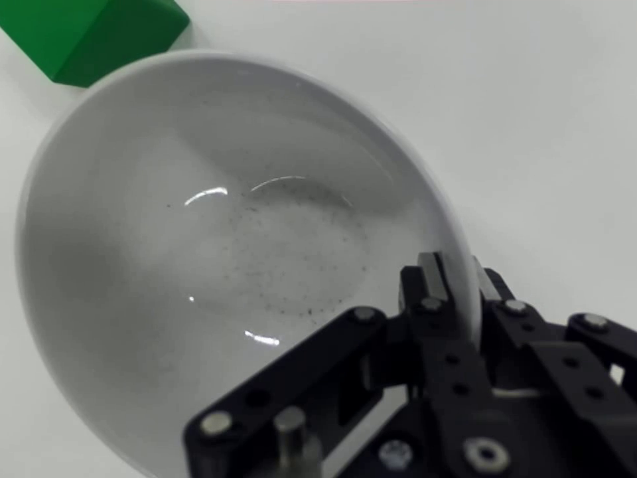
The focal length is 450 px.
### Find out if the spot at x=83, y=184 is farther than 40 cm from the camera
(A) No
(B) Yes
(A) No

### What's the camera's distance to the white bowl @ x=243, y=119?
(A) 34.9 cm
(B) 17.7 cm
(B) 17.7 cm

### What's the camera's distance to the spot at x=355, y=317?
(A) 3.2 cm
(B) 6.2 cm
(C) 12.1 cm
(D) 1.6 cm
(C) 12.1 cm

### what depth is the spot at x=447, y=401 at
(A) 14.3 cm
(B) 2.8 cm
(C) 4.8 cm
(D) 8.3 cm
(D) 8.3 cm

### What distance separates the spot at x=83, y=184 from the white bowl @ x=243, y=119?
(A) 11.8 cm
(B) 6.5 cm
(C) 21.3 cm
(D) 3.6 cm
(B) 6.5 cm

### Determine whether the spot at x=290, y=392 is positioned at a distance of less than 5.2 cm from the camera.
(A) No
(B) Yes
(A) No

